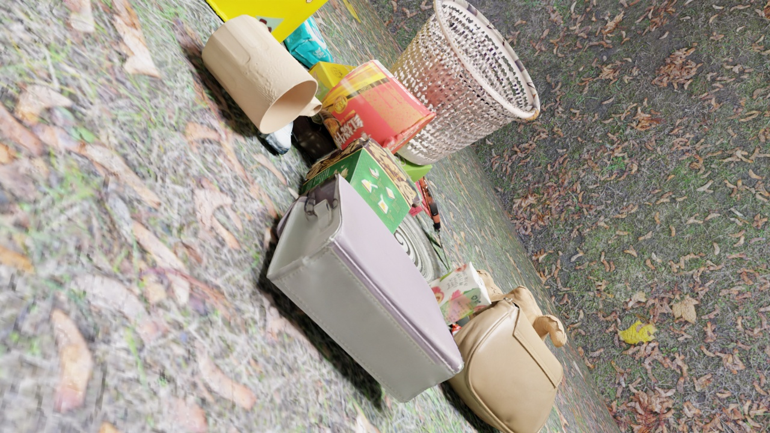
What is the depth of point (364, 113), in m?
0.86
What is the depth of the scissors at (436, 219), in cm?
109.5
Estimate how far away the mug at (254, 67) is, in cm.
63.5
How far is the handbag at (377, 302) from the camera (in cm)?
55.7
